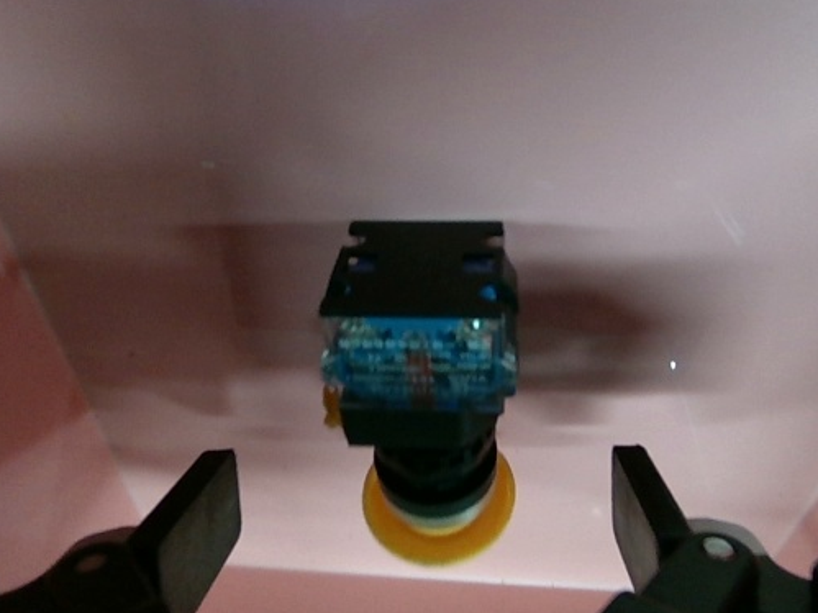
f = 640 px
Pulling the pink tray at pixel x=710, y=143 to centre it in the picture: is the leading edge its left or right side?
1) left
2) right
Answer: 1
With pixel x increasing to the right, is the image centre's x minus the pink tray at pixel x=710, y=143's x-coordinate negative or positive?
1) positive
2) negative
Answer: 2
